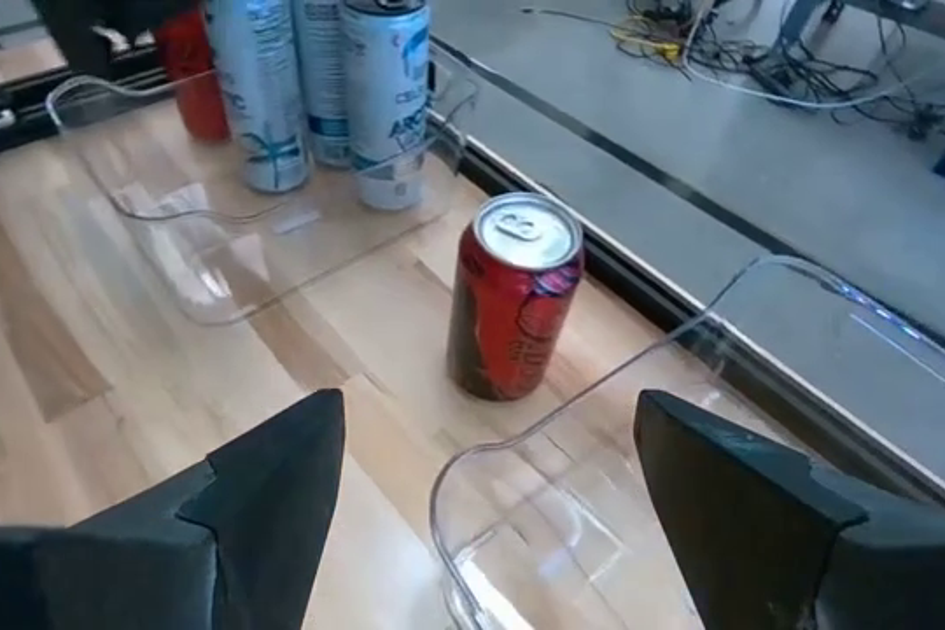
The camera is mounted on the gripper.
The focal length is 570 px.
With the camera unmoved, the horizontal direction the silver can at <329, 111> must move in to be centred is right.
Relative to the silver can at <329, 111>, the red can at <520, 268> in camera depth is closer.
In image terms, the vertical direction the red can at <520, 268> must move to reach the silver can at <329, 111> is up.
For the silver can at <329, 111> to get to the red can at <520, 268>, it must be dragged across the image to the right.
